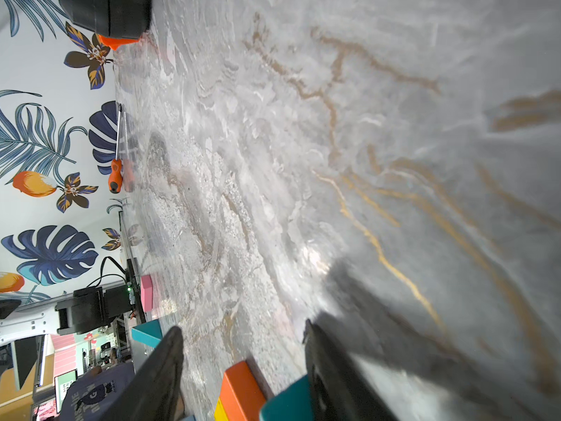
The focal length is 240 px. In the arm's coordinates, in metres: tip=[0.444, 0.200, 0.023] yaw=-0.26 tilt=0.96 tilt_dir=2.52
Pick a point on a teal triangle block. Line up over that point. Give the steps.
Teal triangle block: at (288, 402)
Spot straight below the gripper: (283, 321)
Error right in the image ≈ 0.020 m
Error up in the image ≈ -0.012 m
Image right, in the arm's axes = (cos(yaw), sin(yaw)) = (cos(-0.26), sin(-0.26)) = (0.966, -0.257)
Image up, in the arm's axes = (-sin(yaw), cos(yaw)) = (0.257, 0.966)
Move = error right × image right + error up × image up = 0.020 × (0.966, -0.257) + (-0.012) × (0.257, 0.966) = (0.016, -0.017) m
New position = tip + move = (0.444, 0.200) + (0.016, -0.017) = (0.460, 0.183) m
Length of the move = √(0.016² + (-0.017)²) = 0.023 m
Lined up before moving (within 0.02 m)? 0.023 ≥ 0.02, so no
